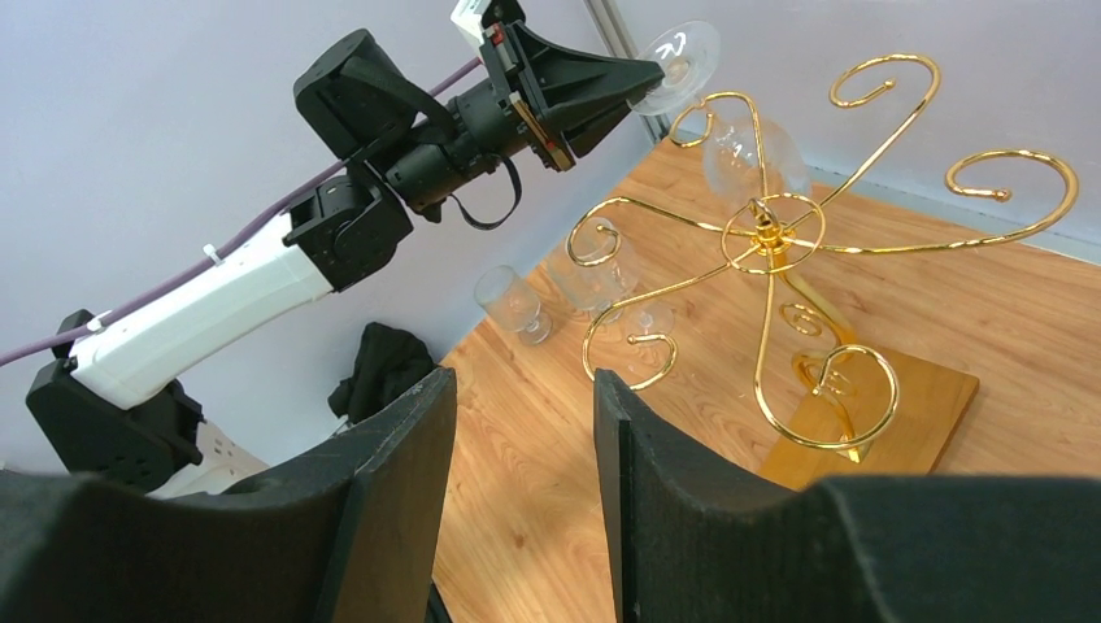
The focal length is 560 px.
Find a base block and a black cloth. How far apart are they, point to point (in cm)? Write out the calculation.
Base block: pixel (938, 390), depth ≈ 49.6 cm
Black cloth: pixel (395, 362), depth ≈ 86.6 cm
Difference across the image ≈ 58.5 cm
Depth difference = 86.6 - 49.6 = 37.0 cm
Total distance = √(difference across the image² + depth difference²) = √(58.5² + 37.0²) = 69.2 cm
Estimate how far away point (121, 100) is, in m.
0.603
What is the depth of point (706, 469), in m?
0.082
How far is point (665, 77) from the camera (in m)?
0.359
